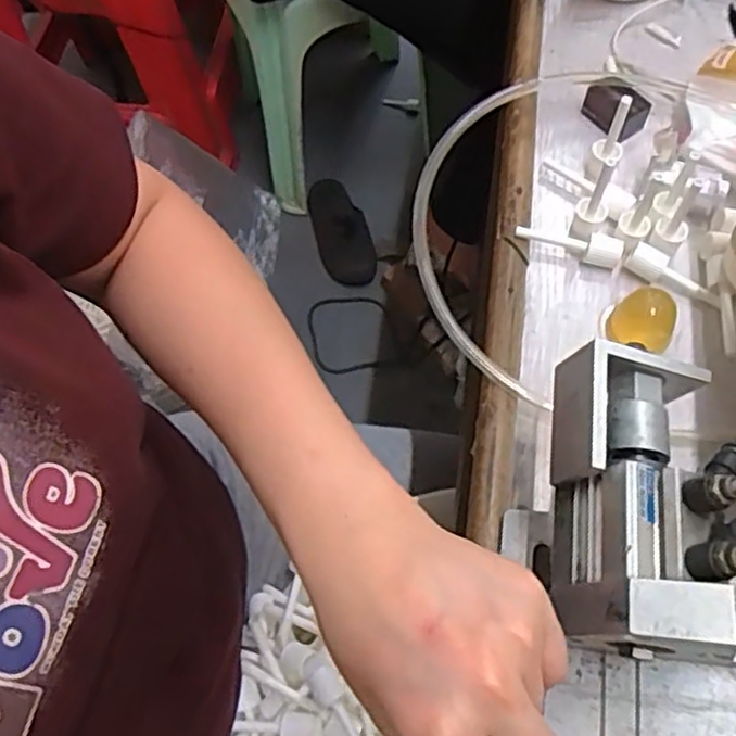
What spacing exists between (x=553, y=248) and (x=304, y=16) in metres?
0.733

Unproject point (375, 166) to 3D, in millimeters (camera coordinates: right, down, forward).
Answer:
(15, -419, 1499)

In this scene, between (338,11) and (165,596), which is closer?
(165,596)

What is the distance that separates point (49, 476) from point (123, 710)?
0.394 feet

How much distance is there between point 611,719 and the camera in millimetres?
317

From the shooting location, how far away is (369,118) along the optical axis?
150.5cm

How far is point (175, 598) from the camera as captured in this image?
0.358 m

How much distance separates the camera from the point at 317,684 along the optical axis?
17.63 inches

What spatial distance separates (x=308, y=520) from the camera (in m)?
0.281

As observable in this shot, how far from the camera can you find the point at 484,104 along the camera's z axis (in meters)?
0.446

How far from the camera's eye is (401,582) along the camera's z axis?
0.259 m

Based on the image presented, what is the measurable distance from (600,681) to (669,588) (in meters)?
0.080

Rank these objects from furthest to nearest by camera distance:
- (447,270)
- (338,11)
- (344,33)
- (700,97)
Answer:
(344,33) > (447,270) > (338,11) > (700,97)

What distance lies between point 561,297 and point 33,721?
1.118ft

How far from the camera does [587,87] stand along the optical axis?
0.489 m

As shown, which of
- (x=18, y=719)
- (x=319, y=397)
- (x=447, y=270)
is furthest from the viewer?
(x=447, y=270)

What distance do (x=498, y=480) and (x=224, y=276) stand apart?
17.8 cm

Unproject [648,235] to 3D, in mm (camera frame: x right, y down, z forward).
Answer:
(171, -81, 439)

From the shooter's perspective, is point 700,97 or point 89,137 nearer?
point 89,137

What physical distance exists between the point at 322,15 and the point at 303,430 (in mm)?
883

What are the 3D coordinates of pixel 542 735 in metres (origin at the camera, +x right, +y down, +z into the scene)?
(0.058, 0.122, 0.246)

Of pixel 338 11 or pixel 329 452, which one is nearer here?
pixel 329 452

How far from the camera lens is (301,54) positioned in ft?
3.510
